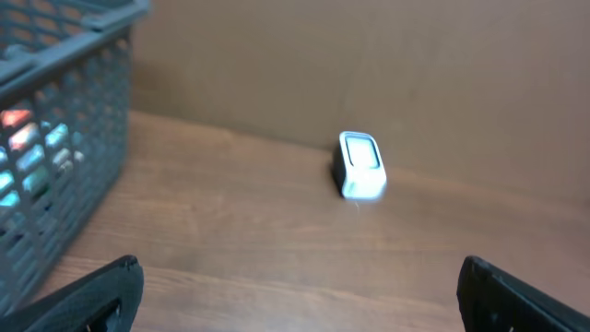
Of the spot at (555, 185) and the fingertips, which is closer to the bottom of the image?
the fingertips
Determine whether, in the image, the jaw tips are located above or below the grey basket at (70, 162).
below
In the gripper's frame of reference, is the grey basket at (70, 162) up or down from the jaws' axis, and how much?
down by 0.064 metres
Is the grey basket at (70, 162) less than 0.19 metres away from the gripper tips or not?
nope
